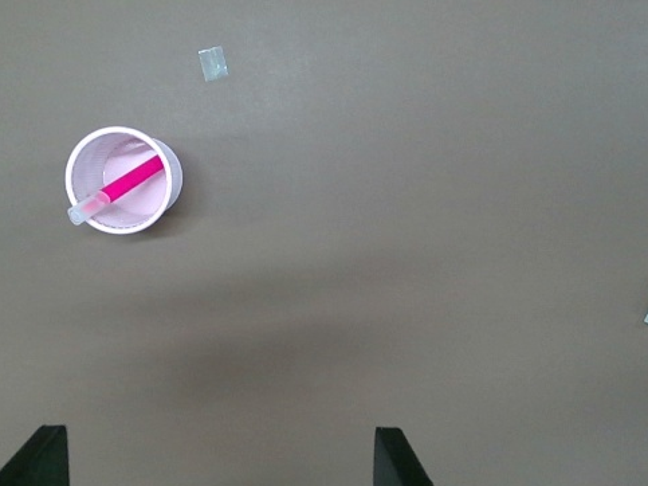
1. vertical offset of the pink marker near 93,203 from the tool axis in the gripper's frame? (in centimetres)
7.1 centimetres up.
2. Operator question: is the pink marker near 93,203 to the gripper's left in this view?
yes
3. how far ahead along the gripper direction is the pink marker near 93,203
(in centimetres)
28.0 centimetres forward.
